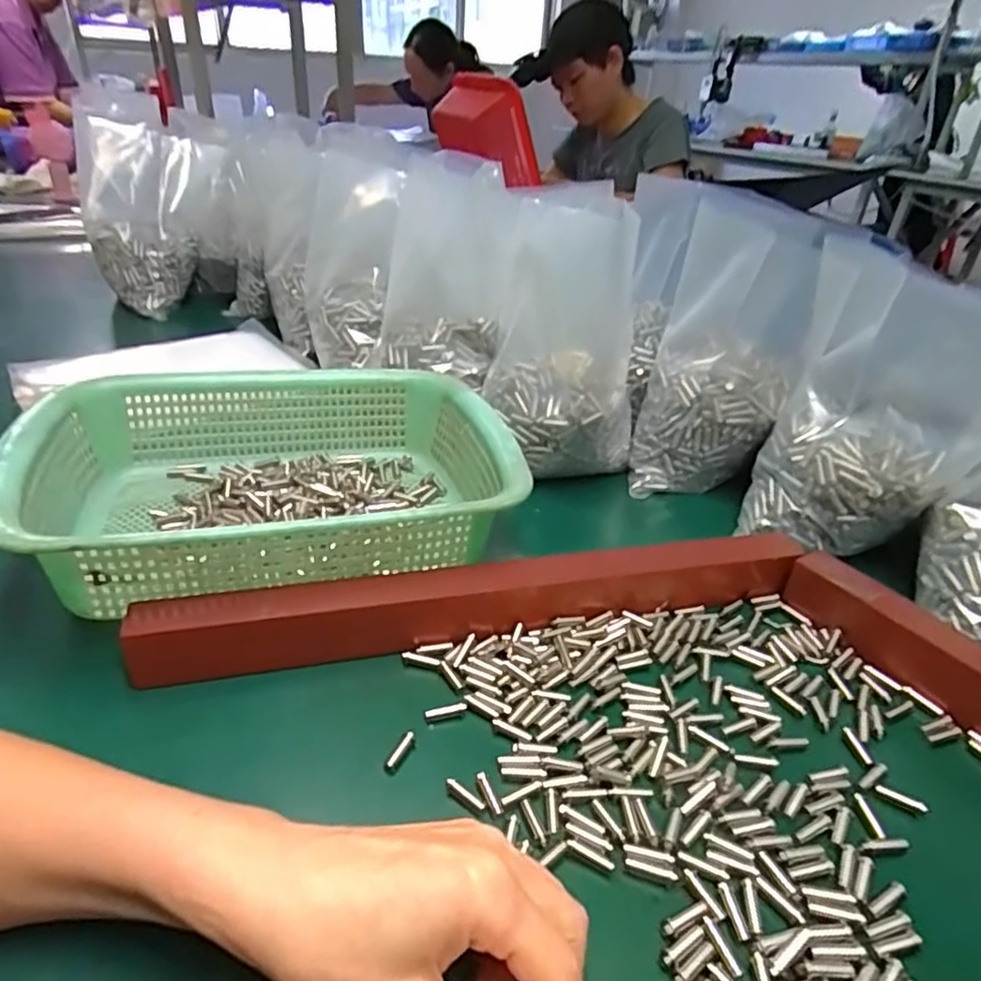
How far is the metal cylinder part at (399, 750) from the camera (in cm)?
30.9
